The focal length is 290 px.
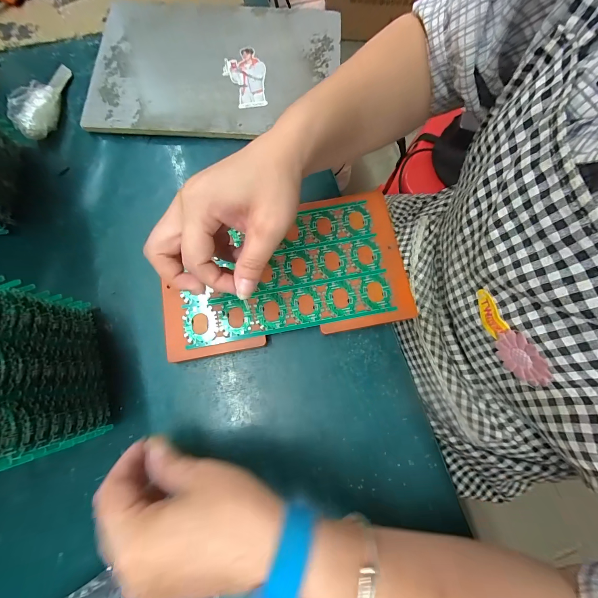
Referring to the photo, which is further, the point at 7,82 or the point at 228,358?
the point at 7,82

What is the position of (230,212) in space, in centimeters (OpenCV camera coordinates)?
(-4.4, -5.6, 18.8)

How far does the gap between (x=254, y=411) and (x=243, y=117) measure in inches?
12.80

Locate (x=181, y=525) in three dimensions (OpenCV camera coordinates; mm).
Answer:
(-63, 122, 156)

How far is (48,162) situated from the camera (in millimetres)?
333

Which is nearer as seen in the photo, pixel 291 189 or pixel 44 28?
pixel 291 189

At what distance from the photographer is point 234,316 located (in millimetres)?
278

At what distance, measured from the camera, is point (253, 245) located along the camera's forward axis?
7.81 inches

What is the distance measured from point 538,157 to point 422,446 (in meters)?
0.23

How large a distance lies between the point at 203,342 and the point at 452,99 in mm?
337

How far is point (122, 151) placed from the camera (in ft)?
1.11

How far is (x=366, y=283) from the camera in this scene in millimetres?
284

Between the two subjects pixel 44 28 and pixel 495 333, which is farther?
pixel 44 28

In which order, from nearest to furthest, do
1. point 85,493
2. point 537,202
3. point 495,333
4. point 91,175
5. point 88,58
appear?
point 537,202 < point 495,333 < point 85,493 < point 91,175 < point 88,58

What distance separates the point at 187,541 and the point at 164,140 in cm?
38.1

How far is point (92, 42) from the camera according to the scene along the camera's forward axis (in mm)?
369

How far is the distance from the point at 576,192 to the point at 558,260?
0.04 meters

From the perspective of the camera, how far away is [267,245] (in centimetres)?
19.9

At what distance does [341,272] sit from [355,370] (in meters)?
0.10

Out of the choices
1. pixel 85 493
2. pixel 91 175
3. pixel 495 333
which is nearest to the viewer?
pixel 495 333

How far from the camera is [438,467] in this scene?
25.4 centimetres

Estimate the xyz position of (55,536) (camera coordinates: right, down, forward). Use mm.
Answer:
(-205, 201, 244)

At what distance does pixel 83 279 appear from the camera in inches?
11.78
